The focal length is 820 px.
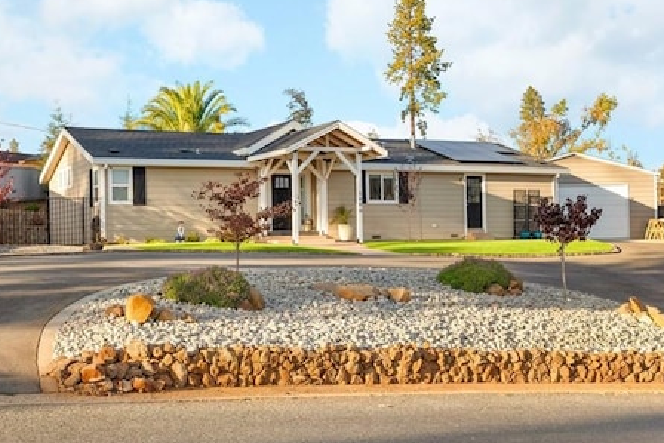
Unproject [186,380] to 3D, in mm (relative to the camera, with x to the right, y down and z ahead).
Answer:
(-1769, 1920, 9843)

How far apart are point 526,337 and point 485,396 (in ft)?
7.10

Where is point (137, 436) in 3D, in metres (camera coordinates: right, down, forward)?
(-1.78, 1.96, 7.39)

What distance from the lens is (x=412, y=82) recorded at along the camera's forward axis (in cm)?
3810

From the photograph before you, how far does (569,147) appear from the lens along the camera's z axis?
5482 cm

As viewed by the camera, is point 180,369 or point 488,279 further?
point 488,279

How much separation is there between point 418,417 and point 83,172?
2199 centimetres

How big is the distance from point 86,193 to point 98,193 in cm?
166

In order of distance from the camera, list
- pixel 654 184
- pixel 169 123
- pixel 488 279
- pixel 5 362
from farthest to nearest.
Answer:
1. pixel 169 123
2. pixel 654 184
3. pixel 488 279
4. pixel 5 362

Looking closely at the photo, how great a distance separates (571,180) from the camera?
36521mm

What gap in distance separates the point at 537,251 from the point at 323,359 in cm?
1593

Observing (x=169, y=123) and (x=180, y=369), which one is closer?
(x=180, y=369)

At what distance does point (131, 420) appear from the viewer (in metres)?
8.02

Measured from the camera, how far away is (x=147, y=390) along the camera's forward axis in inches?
375

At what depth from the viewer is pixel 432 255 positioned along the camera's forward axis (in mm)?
23305

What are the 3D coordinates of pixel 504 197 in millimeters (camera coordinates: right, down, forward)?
(6880, -950, 32903)

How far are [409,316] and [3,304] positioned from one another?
238 inches

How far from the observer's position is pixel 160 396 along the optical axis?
933 cm

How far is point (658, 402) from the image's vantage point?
11.0 metres

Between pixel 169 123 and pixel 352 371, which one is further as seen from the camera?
pixel 169 123

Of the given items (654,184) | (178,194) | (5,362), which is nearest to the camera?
(5,362)

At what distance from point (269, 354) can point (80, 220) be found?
1946 cm

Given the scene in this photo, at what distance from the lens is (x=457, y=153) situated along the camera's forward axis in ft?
112
